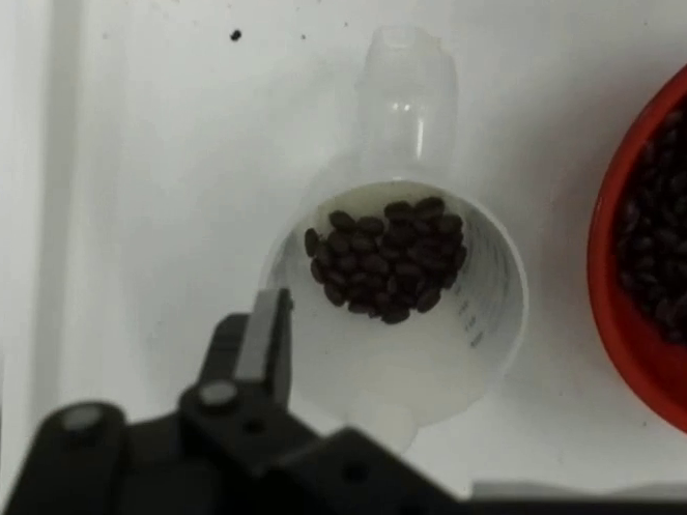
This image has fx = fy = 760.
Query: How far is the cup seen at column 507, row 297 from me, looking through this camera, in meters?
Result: about 0.282 meters
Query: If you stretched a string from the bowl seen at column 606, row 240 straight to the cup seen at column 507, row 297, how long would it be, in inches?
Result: about 1.9 inches
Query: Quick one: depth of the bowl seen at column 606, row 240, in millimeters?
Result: about 248 millimeters
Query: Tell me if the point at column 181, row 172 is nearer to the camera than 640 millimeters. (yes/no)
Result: yes
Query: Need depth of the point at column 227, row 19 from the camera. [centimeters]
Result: about 28.7 centimeters
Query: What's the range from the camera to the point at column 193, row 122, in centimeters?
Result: about 30.0 centimeters
